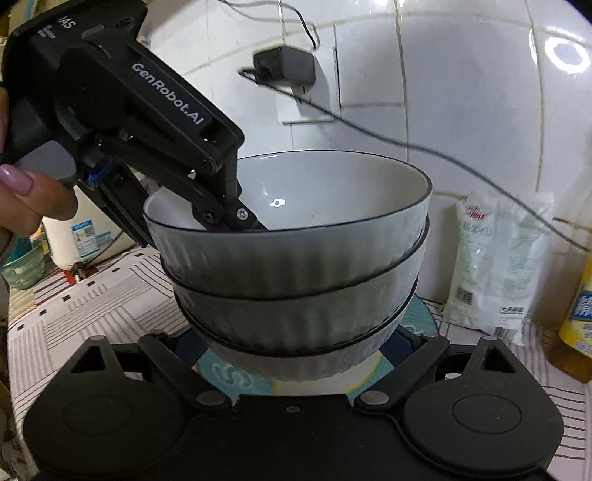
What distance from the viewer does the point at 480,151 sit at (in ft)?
0.668

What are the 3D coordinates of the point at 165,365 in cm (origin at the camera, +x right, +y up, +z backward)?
(-3.4, -3.1, -6.8)

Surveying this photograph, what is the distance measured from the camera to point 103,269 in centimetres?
45.4

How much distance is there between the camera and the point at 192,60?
365 millimetres

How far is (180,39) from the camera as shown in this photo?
1.169ft

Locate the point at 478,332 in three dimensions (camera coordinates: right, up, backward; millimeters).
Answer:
(198, -78, -219)

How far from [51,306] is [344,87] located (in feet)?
1.817

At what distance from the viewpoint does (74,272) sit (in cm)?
43.0

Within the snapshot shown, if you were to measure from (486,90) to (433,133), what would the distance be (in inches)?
3.13

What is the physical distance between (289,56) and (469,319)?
0.329 meters

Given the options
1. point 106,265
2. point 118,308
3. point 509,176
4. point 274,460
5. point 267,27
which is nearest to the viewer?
point 274,460

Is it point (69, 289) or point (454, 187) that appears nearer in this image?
point (454, 187)

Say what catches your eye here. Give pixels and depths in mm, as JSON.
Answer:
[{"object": "wall tiles", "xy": [463, 111], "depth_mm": 197}]

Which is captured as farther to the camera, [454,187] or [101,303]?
[101,303]

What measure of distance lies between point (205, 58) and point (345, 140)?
283mm

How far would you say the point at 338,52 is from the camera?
243 millimetres

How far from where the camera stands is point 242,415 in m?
0.050

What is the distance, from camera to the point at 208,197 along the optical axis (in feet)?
0.395
